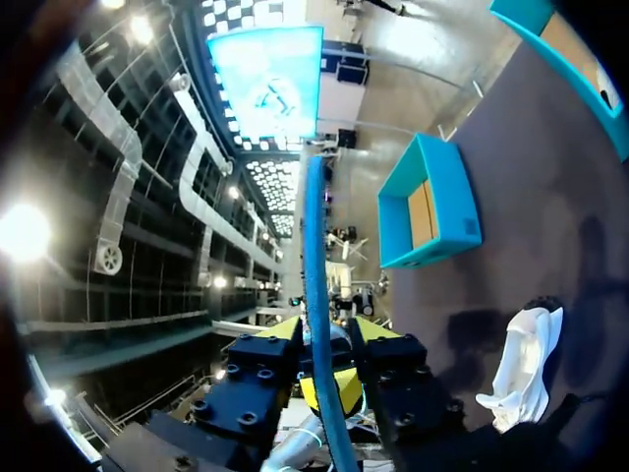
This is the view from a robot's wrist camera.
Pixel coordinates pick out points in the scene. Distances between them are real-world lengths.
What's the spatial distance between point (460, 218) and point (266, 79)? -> 1.31 m
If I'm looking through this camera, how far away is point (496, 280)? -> 0.34 m
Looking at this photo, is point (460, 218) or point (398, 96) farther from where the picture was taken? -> Point (398, 96)
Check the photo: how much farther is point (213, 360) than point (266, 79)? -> 4.55 m
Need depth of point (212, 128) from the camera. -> 5.28 m
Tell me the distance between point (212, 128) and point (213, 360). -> 7.83 m
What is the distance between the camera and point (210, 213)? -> 5.74 m
